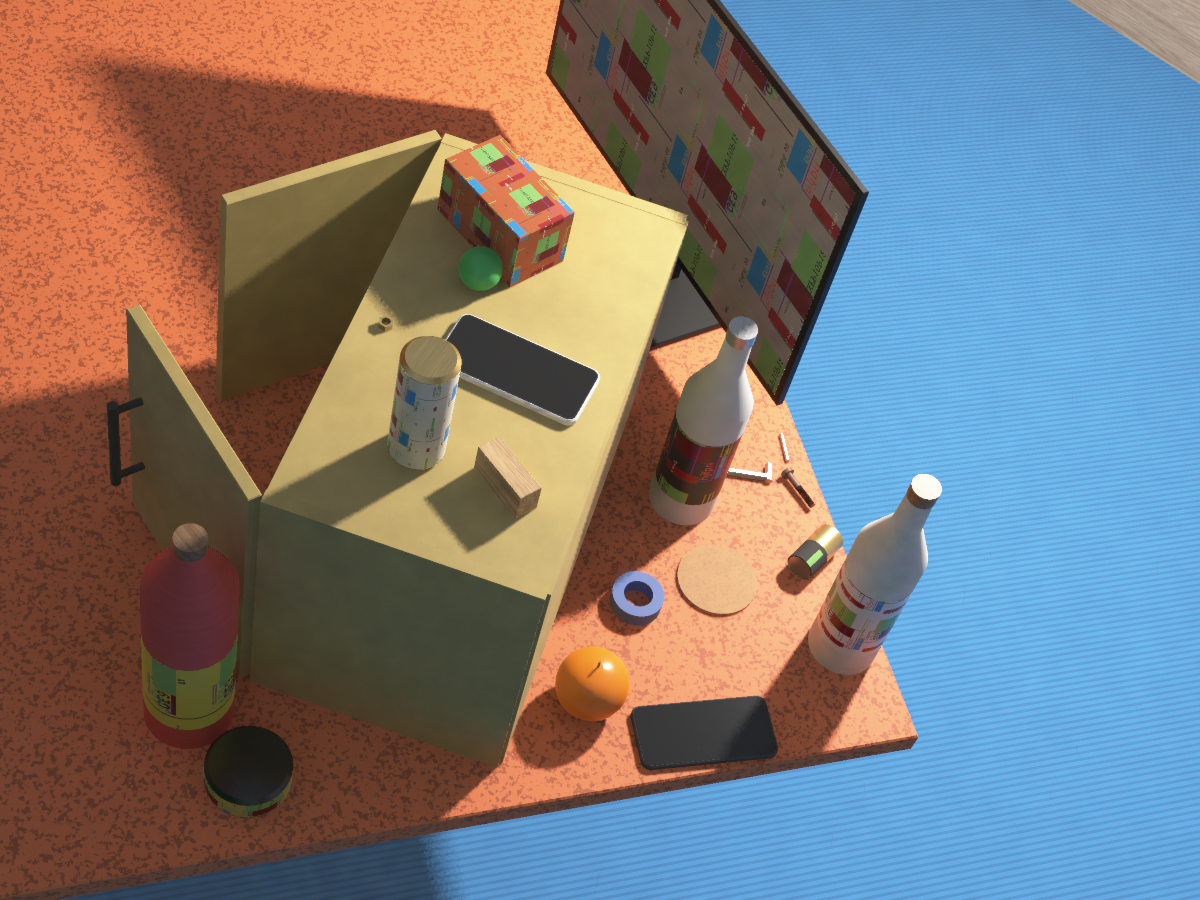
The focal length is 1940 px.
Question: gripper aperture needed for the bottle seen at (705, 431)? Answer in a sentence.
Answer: A grasp on the bottle seen at (705, 431) requires a jaw opening of about 7 cm.

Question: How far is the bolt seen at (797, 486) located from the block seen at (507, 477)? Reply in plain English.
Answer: Straight-line distance, the bolt seen at (797, 486) to the block seen at (507, 477): 58 cm.

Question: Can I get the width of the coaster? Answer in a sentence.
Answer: The physical width of the coaster comes out to 9 cm.

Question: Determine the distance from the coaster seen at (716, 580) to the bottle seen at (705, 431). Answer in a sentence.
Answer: The coaster seen at (716, 580) and the bottle seen at (705, 431) sit about 19 cm from each other.

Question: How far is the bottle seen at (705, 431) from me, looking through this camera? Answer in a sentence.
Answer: The bottle seen at (705, 431) is at a depth of 202 cm.

